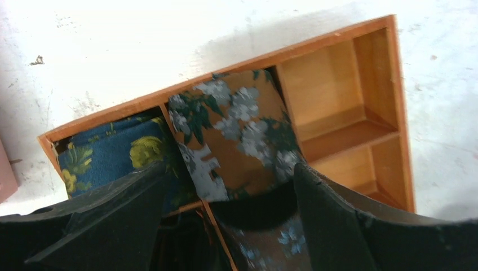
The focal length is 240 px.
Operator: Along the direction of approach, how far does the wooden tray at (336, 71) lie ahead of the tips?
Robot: 10.4 cm
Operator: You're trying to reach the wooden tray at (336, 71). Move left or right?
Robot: right
